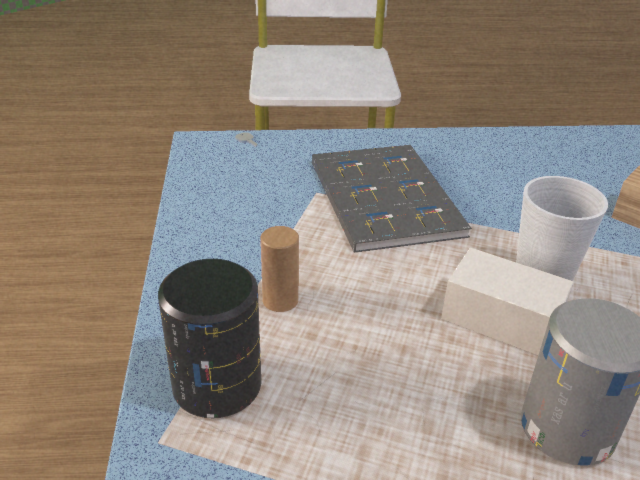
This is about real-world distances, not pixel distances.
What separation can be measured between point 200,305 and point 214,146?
45.6 cm

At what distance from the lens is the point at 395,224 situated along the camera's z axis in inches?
29.49

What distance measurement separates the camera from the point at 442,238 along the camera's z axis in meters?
0.748

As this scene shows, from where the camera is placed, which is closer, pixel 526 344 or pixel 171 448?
pixel 171 448

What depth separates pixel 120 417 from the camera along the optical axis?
544 mm

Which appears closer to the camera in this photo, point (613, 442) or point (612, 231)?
point (613, 442)

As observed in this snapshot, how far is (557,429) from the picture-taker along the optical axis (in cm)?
50.1

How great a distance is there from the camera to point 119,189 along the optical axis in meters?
2.376

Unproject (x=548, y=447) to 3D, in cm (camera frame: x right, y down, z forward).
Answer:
(17.3, 15.7, 51.5)

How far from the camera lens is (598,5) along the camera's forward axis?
421.6 centimetres

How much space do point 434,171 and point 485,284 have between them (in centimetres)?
28.5

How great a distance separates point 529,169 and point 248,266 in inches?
15.91

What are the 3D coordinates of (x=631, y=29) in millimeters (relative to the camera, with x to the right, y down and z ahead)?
(1767, -1194, 3870)

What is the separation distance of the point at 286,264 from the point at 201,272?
0.112 meters

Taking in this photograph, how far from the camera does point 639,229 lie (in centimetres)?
77.6

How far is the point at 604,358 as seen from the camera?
457 mm

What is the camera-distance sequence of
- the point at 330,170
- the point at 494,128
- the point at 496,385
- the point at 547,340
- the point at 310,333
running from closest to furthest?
the point at 547,340 < the point at 496,385 < the point at 310,333 < the point at 330,170 < the point at 494,128
